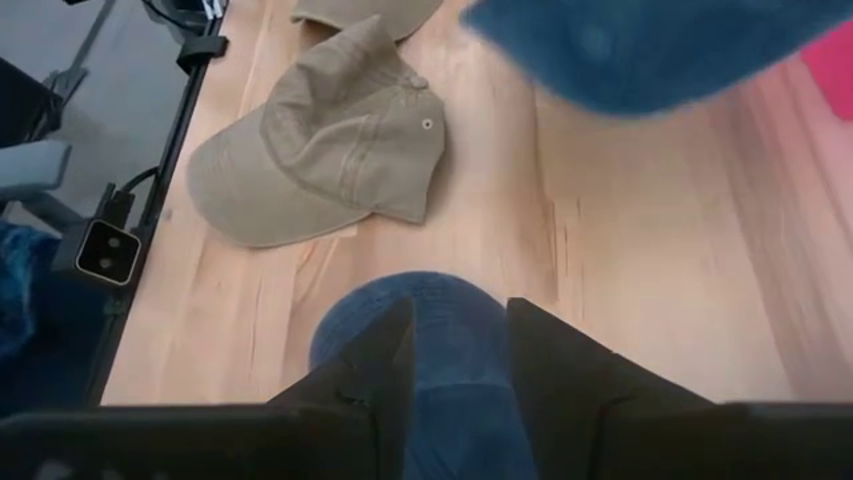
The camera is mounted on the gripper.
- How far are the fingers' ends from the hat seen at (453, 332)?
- 14.1 centimeters.
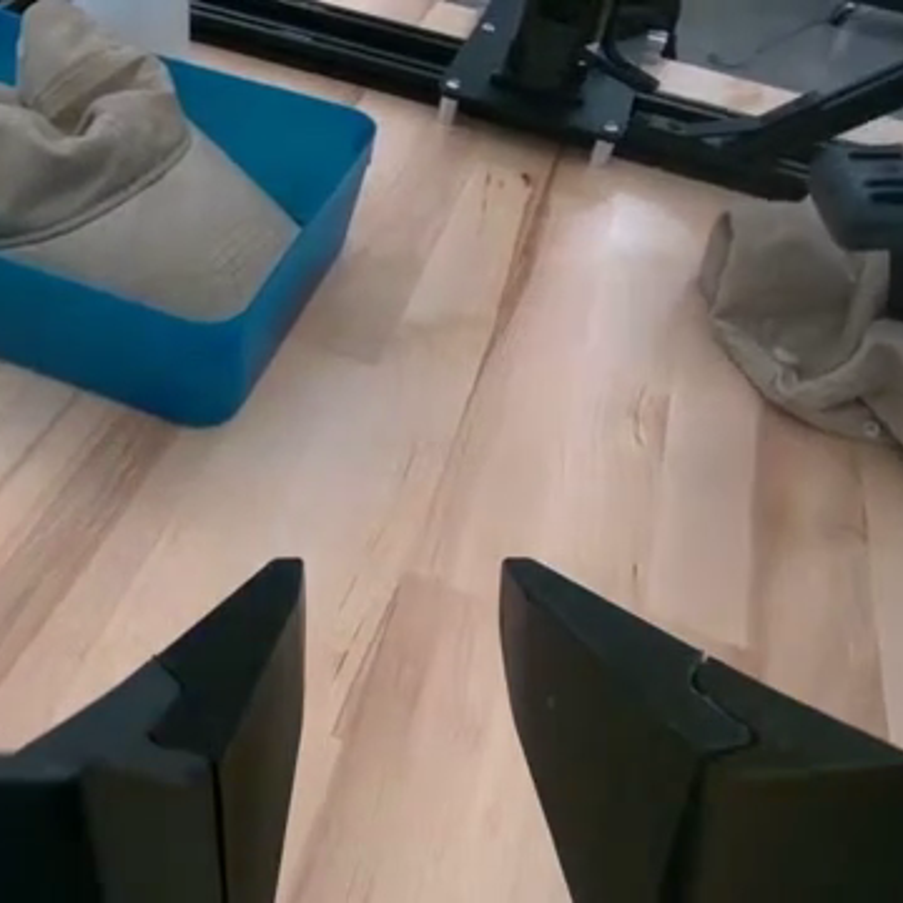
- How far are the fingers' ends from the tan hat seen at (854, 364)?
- 35.8 centimeters.
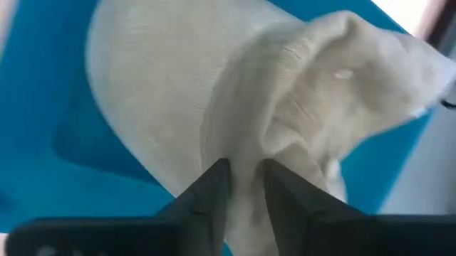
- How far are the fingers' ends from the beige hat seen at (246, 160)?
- 0.8 centimeters.
